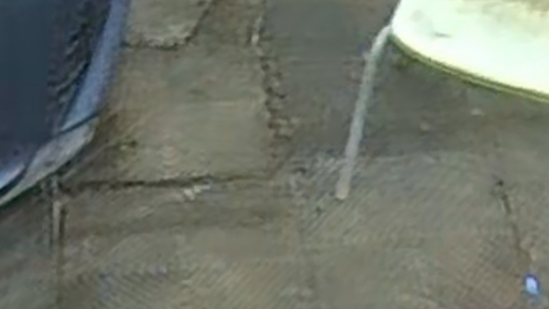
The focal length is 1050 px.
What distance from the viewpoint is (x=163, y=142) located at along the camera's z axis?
2.170 m

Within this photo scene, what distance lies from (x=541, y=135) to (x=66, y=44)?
101.2cm

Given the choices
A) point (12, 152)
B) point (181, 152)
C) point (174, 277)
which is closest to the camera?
point (12, 152)

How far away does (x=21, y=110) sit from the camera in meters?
1.705

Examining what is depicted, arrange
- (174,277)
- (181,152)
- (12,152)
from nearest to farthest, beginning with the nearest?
1. (12,152)
2. (174,277)
3. (181,152)

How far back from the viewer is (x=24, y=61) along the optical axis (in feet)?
5.507

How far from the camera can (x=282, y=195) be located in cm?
206.5

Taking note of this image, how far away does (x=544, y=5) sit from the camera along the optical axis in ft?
6.314

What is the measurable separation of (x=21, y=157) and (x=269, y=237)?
0.479 metres

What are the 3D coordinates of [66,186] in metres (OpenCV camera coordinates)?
(-0.388, 0.059, 2.072)

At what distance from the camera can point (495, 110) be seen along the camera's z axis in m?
2.262

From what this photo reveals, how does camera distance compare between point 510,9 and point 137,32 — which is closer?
point 510,9

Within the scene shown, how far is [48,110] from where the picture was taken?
5.791 ft

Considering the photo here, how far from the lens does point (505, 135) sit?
2.177m

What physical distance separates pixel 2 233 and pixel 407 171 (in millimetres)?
758

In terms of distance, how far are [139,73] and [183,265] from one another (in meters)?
0.544

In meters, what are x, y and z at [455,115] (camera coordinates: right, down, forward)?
(0.384, -0.082, 2.218)

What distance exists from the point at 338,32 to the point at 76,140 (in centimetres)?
92.7

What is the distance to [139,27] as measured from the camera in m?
2.388

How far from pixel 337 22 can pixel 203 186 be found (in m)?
0.697

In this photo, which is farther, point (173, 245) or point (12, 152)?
point (173, 245)

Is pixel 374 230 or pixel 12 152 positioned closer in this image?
pixel 12 152

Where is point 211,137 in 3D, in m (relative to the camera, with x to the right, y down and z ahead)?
(-0.125, -0.035, 2.193)
